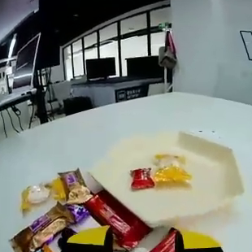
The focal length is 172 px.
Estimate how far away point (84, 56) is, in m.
4.40
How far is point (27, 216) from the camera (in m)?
0.18
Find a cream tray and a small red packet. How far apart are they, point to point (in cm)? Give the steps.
Cream tray: at (216, 172), depth: about 24.9 cm
Small red packet: at (143, 178), depth: about 23.0 cm
Difference in the image plane: about 11.5 cm
Depth difference = 24.9 - 23.0 = 1.9 cm
Straight-line distance = sqrt(difference in the image plane^2 + depth difference^2) = sqrt(11.5^2 + 1.9^2) = 11.7 cm
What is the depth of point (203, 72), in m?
2.15
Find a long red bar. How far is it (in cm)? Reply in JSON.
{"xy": [115, 217], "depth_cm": 17.2}
